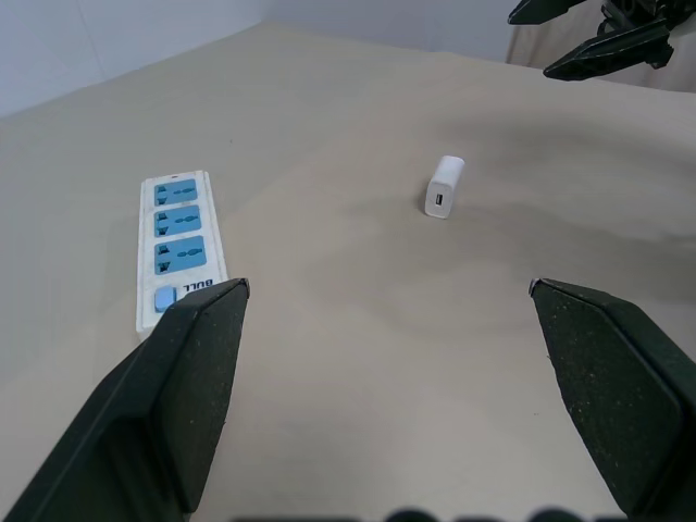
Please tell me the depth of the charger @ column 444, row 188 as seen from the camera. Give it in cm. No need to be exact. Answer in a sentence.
Relative to the camera, the charger @ column 444, row 188 sits at a depth of 35 centimeters.
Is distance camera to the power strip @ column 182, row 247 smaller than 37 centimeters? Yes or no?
Yes.
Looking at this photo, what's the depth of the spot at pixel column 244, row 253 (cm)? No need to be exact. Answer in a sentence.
The z-distance from the camera to the spot at pixel column 244, row 253 is 33 centimeters.
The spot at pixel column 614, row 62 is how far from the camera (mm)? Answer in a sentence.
The estimated depth of the spot at pixel column 614, row 62 from the camera is 274 millimeters.
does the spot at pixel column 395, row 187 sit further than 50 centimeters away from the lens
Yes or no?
No.
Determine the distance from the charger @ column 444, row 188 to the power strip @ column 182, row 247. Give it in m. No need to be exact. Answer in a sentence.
The distance of the charger @ column 444, row 188 from the power strip @ column 182, row 247 is about 0.20 meters.
